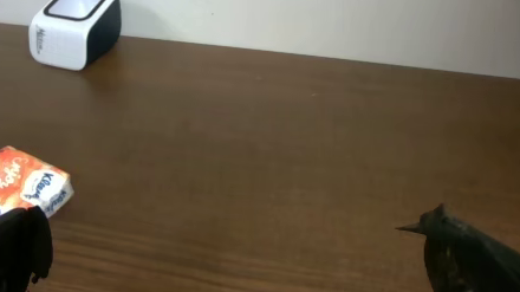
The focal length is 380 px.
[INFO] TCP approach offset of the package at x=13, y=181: 6.6 inches
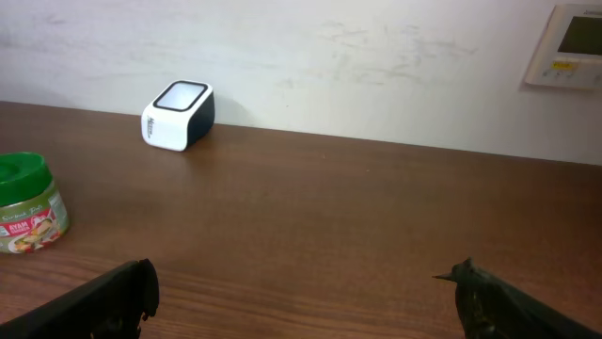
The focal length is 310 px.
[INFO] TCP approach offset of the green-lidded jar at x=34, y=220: 6.9 inches
